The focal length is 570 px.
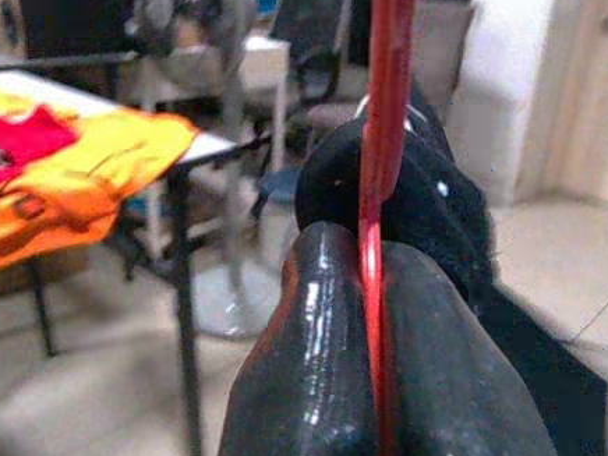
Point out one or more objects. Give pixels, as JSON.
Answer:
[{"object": "red hanger", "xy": [385, 69]}]

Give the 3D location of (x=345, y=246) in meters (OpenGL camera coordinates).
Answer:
(0.006, -0.003, -0.082)

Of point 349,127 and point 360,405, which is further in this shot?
point 349,127

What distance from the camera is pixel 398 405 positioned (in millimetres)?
62

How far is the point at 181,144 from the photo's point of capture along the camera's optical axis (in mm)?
795

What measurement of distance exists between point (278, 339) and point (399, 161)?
2.9 centimetres

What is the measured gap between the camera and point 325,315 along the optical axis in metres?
0.067

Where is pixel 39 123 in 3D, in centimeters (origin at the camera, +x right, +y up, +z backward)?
(-37.6, 14.9, -80.3)

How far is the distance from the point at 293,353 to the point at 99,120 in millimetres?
875

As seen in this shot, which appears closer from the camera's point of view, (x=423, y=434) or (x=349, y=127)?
(x=423, y=434)

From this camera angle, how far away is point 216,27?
50.84 inches

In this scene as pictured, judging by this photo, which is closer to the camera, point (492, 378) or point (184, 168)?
point (492, 378)

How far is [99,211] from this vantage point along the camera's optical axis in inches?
25.54

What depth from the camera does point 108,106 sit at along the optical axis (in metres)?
0.947

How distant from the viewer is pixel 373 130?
73mm

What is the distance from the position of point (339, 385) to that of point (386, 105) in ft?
0.110

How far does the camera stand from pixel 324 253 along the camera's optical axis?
0.079 meters
